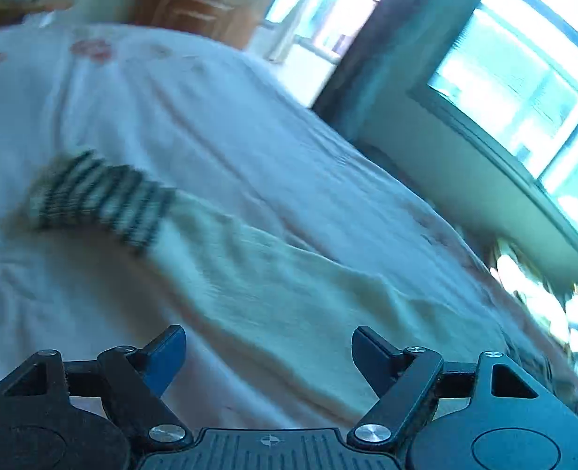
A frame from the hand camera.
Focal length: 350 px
Q1. What's the range from the camera to the spot at pixel (x=450, y=174) (mm)? Digits only.
A1. 1758

Q2. The spot at pixel (x=353, y=319) vs the spot at pixel (x=277, y=188): is the first one farther from the camera? (yes/no)
A2. No

Q3. So how far away from us is the spot at pixel (x=217, y=226) in this picture (mm)? Digits only.
A3. 236

Q4. how far away is the spot at pixel (x=392, y=23) from the camera in this shot
I need it in mm. Digits only.
A4. 1518

Q5. Is the camera closer to the spot at pixel (x=203, y=234) than to the spot at pixel (x=274, y=130)? (yes/no)
A5. Yes

Q6. What distance is there between the spot at pixel (x=217, y=226) and the spot at pixel (x=203, y=234) (mm)? Digits only.
A6. 16

